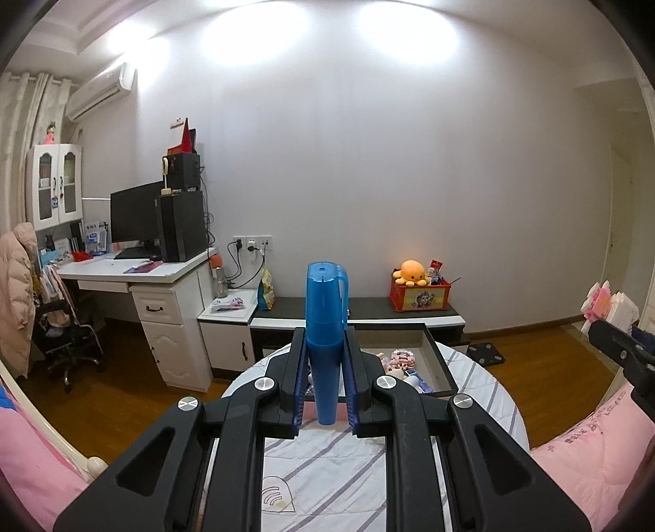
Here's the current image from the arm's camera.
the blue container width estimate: 1.5 centimeters
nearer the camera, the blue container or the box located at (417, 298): the blue container
